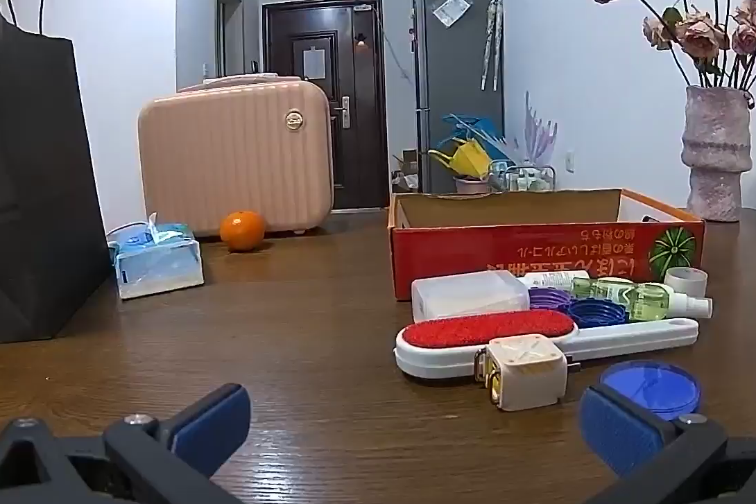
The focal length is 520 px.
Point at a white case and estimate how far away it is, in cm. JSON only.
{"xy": [469, 294], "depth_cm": 39.7}
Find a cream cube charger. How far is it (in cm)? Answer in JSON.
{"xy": [524, 374], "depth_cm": 29.5}
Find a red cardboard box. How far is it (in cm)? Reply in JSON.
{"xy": [548, 245], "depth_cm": 48.3}
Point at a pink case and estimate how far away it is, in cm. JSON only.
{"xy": [236, 155], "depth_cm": 73.0}
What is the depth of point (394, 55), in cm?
468.1
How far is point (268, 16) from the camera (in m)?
4.497
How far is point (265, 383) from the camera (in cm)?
34.3
